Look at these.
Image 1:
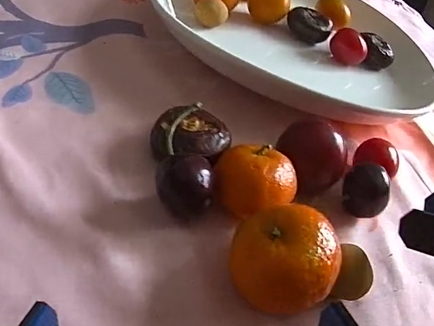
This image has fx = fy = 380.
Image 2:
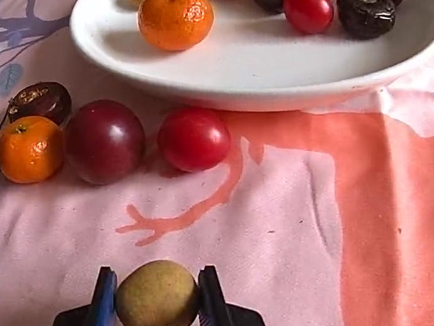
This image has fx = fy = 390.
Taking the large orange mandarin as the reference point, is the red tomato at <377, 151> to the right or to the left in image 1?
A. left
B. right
B
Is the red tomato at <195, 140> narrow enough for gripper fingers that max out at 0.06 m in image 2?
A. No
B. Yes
B
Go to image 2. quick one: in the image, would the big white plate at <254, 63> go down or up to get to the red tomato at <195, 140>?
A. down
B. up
A
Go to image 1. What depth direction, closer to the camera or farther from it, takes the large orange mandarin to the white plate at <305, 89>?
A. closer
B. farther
B
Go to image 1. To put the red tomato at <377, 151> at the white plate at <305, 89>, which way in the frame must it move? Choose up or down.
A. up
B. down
A
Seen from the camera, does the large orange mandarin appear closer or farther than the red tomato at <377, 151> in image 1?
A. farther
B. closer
B
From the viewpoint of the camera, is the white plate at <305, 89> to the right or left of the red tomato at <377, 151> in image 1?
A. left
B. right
A
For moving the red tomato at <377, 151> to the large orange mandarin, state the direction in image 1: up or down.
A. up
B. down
B
